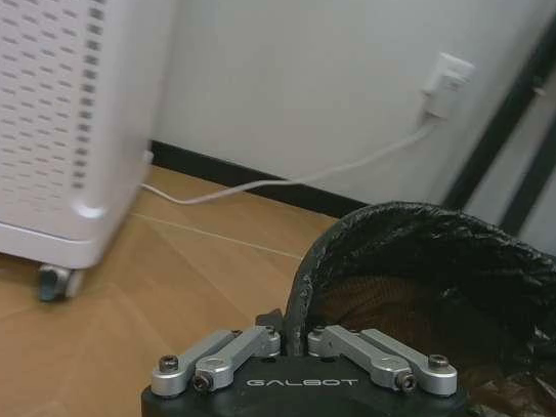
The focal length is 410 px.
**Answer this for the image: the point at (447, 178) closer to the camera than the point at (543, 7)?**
no

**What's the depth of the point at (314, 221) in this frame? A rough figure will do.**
99 cm

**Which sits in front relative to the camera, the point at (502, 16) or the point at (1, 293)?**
the point at (1, 293)

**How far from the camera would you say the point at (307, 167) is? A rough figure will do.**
99 cm

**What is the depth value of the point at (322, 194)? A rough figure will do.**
102 cm

